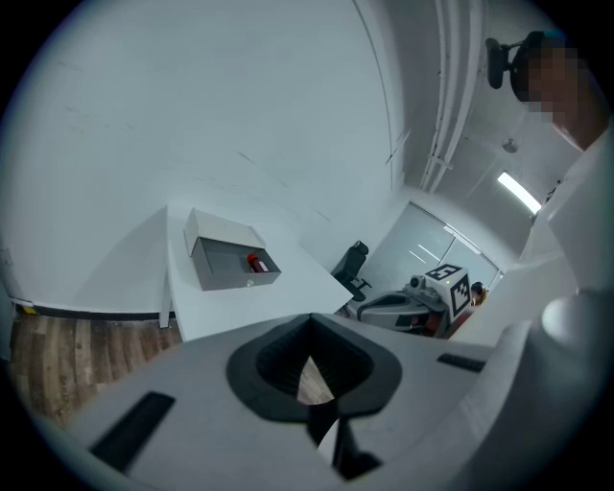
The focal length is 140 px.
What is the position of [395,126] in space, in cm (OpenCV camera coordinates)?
(79.3, -108.5, 97.4)

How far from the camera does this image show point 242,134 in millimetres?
419

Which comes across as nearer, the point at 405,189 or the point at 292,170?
the point at 292,170

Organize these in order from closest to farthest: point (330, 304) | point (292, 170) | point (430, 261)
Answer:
point (330, 304) < point (292, 170) < point (430, 261)

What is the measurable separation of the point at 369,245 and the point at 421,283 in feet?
8.089

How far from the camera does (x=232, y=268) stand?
0.378 m

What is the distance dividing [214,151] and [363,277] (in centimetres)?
264.9

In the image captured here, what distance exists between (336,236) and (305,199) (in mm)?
794

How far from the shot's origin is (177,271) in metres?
0.234

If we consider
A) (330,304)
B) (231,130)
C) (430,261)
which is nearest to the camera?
(231,130)

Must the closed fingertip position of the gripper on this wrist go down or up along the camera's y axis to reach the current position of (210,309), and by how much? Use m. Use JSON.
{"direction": "down", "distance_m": 0.067}

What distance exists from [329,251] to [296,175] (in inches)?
45.92

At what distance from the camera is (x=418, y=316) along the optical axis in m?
0.147

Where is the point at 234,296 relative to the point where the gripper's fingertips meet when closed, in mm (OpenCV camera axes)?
(-174, 63, 184)

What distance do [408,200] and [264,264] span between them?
270.5 cm

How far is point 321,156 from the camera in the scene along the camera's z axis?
73.6 cm

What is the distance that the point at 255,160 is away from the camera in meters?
0.521

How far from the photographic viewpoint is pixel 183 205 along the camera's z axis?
421 mm

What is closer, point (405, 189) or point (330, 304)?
point (330, 304)

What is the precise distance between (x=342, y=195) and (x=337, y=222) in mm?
316

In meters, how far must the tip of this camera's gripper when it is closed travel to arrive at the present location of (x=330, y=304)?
0.513

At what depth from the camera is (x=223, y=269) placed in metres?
0.345

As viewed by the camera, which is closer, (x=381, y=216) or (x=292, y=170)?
(x=292, y=170)

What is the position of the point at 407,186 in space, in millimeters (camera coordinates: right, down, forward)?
(1772, -1053, 2202)

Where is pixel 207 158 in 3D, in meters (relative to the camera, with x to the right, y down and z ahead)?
(-0.345, -0.296, 0.392)

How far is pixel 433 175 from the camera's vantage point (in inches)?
63.60

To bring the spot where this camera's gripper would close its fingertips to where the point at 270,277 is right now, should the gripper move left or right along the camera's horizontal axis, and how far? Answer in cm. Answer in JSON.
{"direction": "left", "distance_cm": 11.8}
